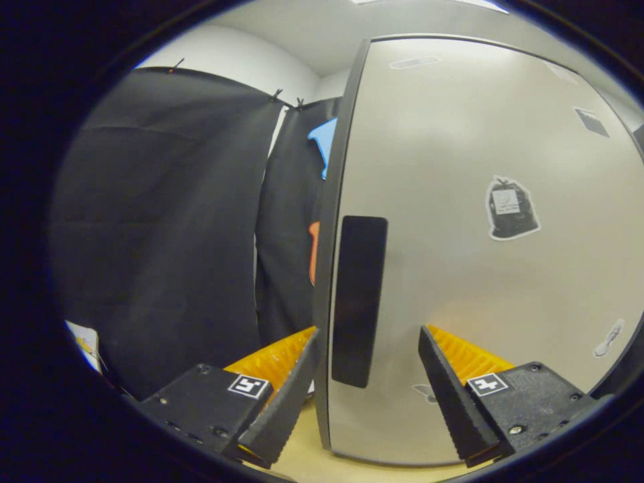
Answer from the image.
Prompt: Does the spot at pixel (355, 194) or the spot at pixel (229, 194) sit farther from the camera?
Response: the spot at pixel (229, 194)

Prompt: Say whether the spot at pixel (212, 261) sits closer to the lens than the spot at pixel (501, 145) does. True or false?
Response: false

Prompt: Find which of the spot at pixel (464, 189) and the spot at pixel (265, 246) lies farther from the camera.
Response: the spot at pixel (265, 246)

